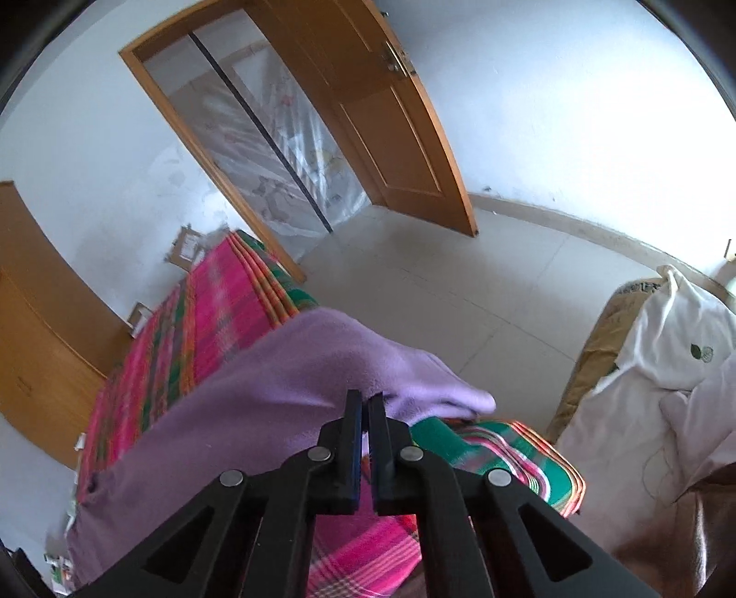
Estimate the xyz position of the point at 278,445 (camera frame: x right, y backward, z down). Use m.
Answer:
(-0.048, -0.143, 0.069)

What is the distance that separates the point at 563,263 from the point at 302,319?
112.6 centimetres

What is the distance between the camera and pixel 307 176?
1.762 m

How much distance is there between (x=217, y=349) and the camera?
0.282 m

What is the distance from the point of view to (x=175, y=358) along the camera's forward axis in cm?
33.9

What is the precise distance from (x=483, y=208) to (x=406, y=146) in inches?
20.79

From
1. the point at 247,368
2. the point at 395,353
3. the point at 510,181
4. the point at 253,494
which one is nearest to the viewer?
the point at 253,494

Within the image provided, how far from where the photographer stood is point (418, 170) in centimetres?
124.1

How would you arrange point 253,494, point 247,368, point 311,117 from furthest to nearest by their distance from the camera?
point 311,117
point 247,368
point 253,494

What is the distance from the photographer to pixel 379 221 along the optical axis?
5.917 ft

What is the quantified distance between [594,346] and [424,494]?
482mm

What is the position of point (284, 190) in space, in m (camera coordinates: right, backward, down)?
(-0.552, -1.723, -0.899)

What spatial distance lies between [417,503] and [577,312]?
3.350ft

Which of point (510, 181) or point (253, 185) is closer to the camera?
point (510, 181)

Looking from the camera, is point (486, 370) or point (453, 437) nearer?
point (453, 437)

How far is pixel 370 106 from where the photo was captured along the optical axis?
1083 mm

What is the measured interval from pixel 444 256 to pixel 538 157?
0.658m

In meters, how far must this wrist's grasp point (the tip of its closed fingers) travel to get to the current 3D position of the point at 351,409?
0.025

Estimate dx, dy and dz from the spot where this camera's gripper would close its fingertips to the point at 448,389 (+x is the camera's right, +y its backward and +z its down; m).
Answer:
(0.044, -0.014, 0.000)

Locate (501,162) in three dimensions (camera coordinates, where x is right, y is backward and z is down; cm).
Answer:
(62.8, -103.7, -73.8)

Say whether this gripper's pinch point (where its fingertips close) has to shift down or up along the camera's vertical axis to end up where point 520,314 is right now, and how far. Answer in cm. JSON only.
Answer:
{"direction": "up", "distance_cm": 6.4}

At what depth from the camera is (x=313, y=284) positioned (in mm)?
1672

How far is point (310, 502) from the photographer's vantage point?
62 millimetres

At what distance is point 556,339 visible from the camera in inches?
30.37

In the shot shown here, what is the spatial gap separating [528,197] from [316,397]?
1.370 m

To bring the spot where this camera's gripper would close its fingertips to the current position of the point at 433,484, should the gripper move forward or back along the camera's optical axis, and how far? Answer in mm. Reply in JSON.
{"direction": "back", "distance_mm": 67}

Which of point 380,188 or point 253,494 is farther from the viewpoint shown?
point 380,188
